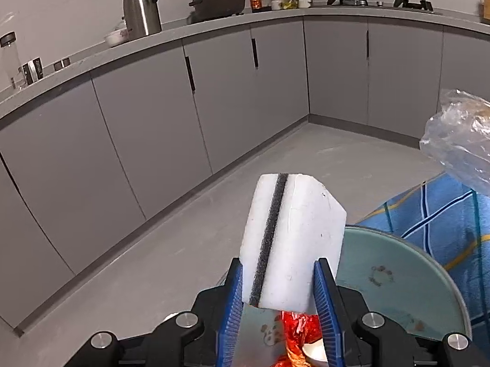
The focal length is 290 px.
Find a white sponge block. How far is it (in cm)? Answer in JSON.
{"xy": [291, 240], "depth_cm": 11.1}
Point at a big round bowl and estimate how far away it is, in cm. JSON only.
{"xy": [398, 277], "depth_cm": 26.9}
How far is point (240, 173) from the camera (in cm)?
149.2
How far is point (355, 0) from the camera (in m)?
1.389
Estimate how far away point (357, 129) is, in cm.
169.8
